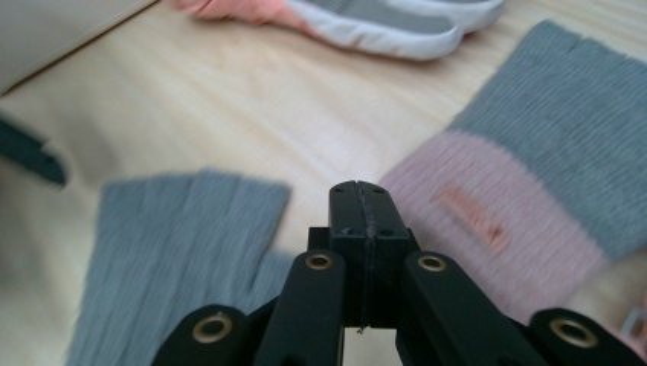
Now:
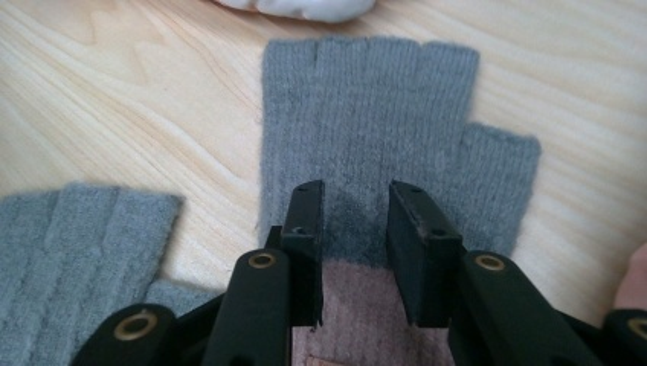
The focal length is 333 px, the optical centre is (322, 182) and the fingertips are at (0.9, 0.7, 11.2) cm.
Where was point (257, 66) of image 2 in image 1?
[353, 90]
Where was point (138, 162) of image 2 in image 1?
[254, 156]
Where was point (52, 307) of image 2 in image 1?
[189, 261]
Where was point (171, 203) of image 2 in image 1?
[283, 189]
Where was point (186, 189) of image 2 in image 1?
[295, 180]
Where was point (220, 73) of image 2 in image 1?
[322, 94]
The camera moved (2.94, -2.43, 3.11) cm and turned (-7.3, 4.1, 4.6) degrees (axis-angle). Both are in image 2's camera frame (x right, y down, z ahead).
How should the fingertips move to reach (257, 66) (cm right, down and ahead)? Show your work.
Match in image 1: (353, 90)
Lens distortion: small
Corrected for the turn = (353, 90) rotated by (7.3, -4.1, -4.6) degrees = (320, 41)
Disparity in x = 320 - 257 = 63 px
Pixels from centre = 320 - 322 = -2 px
Depth = (focal length * move right - pixels from centre * move ahead) / disparity = (333 * 2.94 - (-2) * 3.11) / 63 = (979.02 - (-6.22)) / 63 = 985.24 / 63 = 15.6 cm
Right of the camera = (x - centre x) * depth / focal length = (257 - 322) * 15.6 / 333 = -3.0 cm
Down from the camera = (y - centre y) * depth / focal length = (66 - 182) * 15.6 / 333 = -5.4 cm
Offset = (right, down, depth) - fingertips = (-3.0, -5.4, 15.6) - (0.9, 0.7, 11.2) = (-3.9, -6.1, 4.4) cm
If I closed now, would that point be between the fingertips? no
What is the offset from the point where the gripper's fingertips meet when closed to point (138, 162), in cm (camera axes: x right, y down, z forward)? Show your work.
Match in image 1: (254, 156)
Lens distortion: small
Corrected for the turn = (254, 156) rotated by (7.3, -4.1, -4.6) degrees = (224, 119)
Disparity in x = 224 - 138 = 86 px
Pixels from centre = 224 - 322 = -98 px
Depth = (focal length * move right - pixels from centre * move ahead) / disparity = (333 * 2.94 - (-98) * 3.11) / 86 = (979.02 - (-304.78)) / 86 = 1283.8 / 86 = 14.9 cm
Right of the camera = (x - centre x) * depth / focal length = (138 - 322) * 14.9 / 333 = -8.2 cm
Down from the camera = (y - centre y) * depth / focal length = (162 - 182) * 14.9 / 333 = -0.9 cm
Offset = (right, down, depth) - fingertips = (-8.2, -0.9, 14.9) - (0.9, 0.7, 11.2) = (-9.1, -1.6, 3.7) cm
If I closed now, would that point be between the fingertips? no
